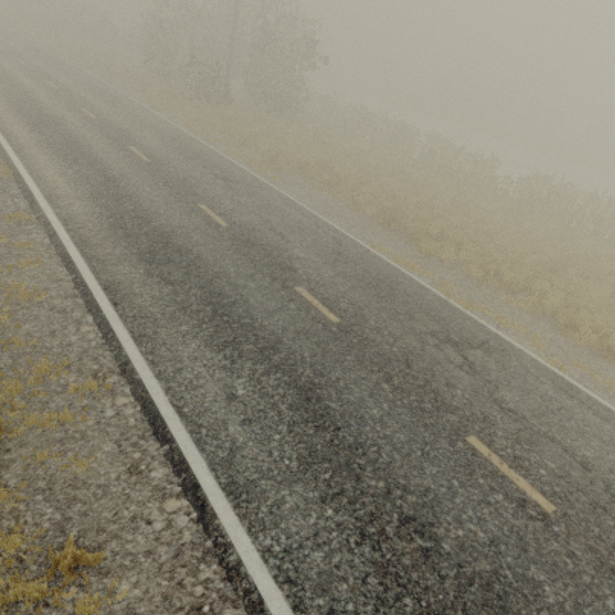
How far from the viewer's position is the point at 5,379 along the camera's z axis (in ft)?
22.9

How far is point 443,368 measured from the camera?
8488mm

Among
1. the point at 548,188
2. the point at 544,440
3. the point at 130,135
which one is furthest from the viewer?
the point at 548,188

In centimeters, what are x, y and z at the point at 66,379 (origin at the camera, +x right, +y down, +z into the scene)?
(-333, 104, 717)

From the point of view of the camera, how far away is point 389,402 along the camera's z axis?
289 inches

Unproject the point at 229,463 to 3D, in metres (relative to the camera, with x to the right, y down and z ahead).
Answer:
(-0.92, 1.92, 5.92)

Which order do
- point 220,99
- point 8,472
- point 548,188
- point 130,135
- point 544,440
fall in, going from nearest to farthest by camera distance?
point 8,472 < point 544,440 < point 130,135 < point 548,188 < point 220,99

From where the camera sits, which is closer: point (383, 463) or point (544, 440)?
point (383, 463)

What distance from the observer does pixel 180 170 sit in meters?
16.8

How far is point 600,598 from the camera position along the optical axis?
4.72 metres

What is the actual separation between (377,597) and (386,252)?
34.8ft

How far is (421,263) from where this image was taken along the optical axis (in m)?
14.0

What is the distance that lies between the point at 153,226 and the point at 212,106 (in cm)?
2155

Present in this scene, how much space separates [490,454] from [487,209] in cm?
1659

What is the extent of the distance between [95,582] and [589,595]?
16.6 ft

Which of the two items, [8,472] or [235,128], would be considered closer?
[8,472]

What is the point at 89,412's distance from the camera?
6.63 m

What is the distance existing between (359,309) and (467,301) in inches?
131

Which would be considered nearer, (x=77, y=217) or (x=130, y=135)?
(x=77, y=217)

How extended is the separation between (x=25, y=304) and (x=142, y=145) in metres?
11.6

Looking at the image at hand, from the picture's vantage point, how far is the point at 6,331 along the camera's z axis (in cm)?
796

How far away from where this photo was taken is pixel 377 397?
740 cm

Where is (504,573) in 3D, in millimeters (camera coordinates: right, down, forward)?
(2153, 2904, 4881)
